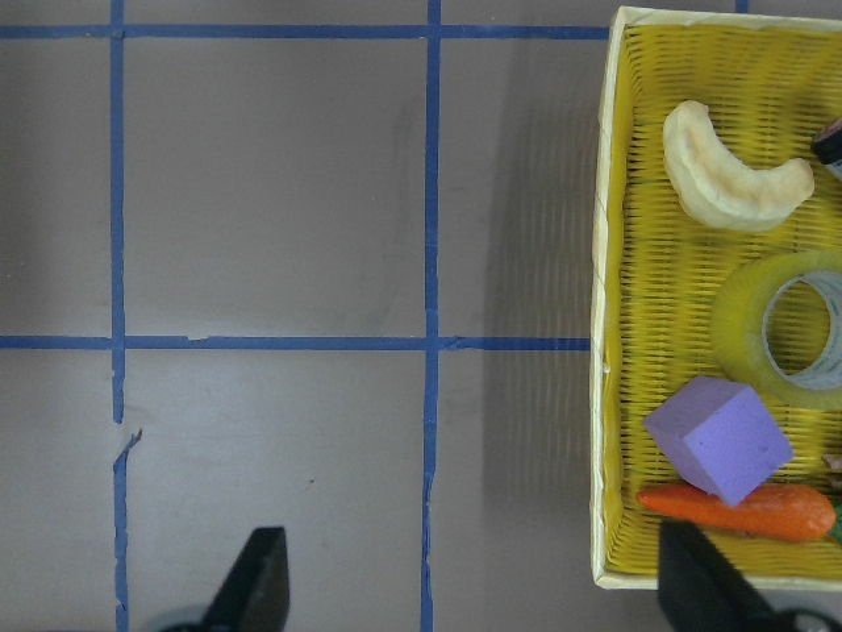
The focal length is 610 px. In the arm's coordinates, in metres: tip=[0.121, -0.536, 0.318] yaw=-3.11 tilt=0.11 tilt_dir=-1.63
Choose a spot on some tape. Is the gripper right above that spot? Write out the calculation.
Tape: pixel (743, 306)
Where the gripper would land: (439, 395)
Error right in the picture ≈ 0.213 m
Error up in the picture ≈ 0.063 m
Picture right, in the arm's axes = (cos(yaw), sin(yaw)) = (cos(-3.11), sin(-3.11)) = (-1.000, -0.032)
Picture up, in the arm's axes = (-sin(yaw), cos(yaw)) = (0.032, -1.000)
Move = error right × picture right + error up × picture up = 0.213 × (-1.000, -0.032) + 0.063 × (0.032, -1.000) = (-0.211, -0.070) m
Target = tip + move = (0.121, -0.536) + (-0.211, -0.070) = (-0.090, -0.606) m
Distance to move = √((-0.211)² + (-0.070)²) = 0.222 m
Lined up (within 0.02 m)? 0.222 ≥ 0.02, so no
